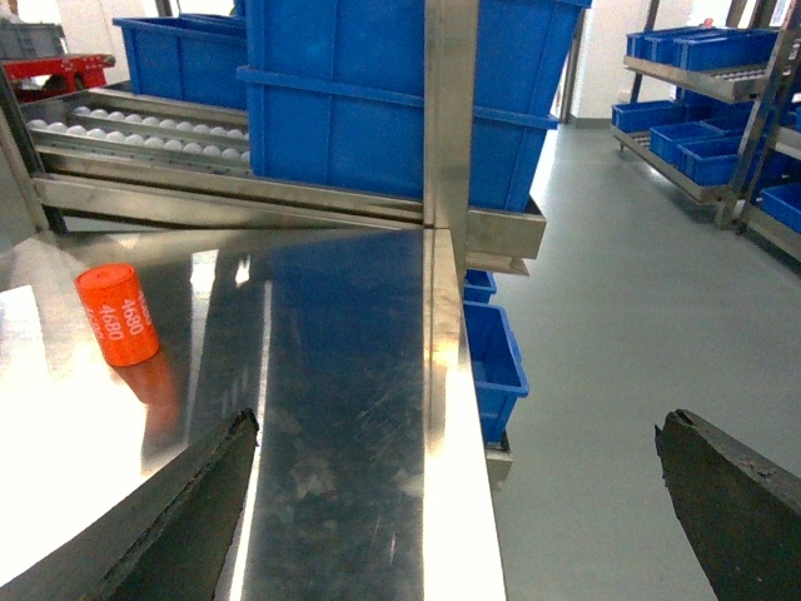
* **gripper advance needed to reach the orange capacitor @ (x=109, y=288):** 295 millimeters.
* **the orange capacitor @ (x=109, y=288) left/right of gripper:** Left.
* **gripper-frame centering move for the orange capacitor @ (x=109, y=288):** Left: 268 millimeters; down: 125 millimeters.
